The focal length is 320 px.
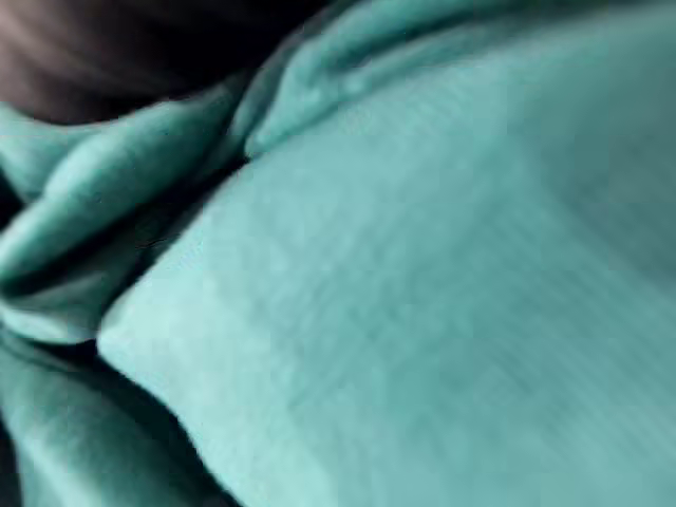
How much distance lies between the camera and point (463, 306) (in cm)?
3.5

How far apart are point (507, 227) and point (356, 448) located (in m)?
0.029

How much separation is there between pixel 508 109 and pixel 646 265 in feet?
0.064

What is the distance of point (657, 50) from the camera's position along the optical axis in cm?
2.8

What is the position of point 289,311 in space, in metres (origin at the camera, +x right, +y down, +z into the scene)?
(-0.005, 0.006, 0.040)

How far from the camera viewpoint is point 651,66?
2.8cm

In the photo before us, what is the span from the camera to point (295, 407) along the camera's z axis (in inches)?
1.53

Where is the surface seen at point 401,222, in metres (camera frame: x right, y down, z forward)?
(0.008, -0.005, 0.038)

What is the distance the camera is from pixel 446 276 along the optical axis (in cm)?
3.7

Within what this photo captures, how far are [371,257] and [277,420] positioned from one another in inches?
0.94

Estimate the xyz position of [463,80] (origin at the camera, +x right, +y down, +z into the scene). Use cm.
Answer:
(1.4, -2.0, 3.5)

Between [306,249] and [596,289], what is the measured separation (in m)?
0.031

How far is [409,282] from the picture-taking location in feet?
0.125

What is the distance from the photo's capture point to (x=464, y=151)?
0.034m

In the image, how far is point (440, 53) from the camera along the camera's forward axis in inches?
1.45

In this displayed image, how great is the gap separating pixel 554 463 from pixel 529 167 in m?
0.028

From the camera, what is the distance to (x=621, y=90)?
1.15 inches
